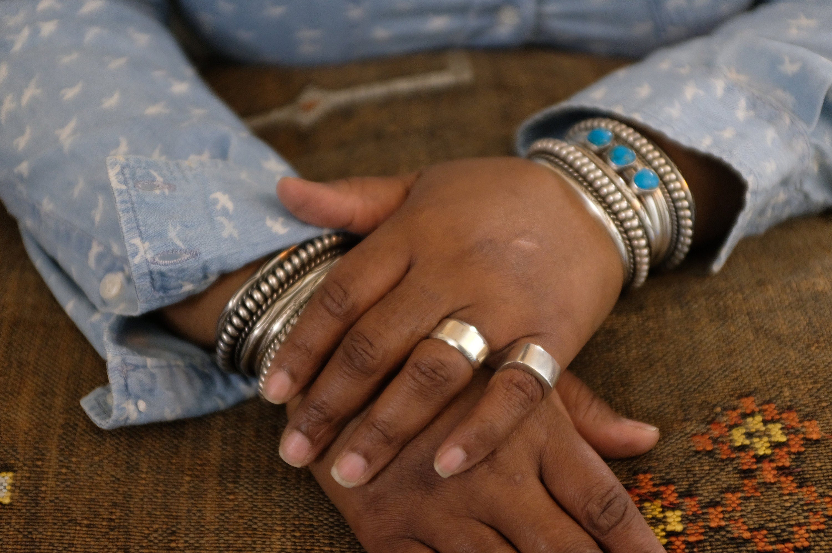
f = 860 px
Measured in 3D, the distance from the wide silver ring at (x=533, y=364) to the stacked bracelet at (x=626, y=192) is 3 inches.
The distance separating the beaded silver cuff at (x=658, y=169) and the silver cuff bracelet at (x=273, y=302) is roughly 6 inches.
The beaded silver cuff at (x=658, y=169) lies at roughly 13 inches from the camera.
